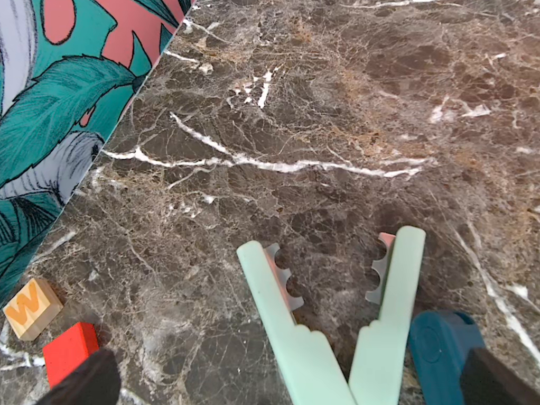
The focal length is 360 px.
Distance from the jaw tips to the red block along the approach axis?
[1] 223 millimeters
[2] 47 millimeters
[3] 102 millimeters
[3]
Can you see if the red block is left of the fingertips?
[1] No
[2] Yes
[2]
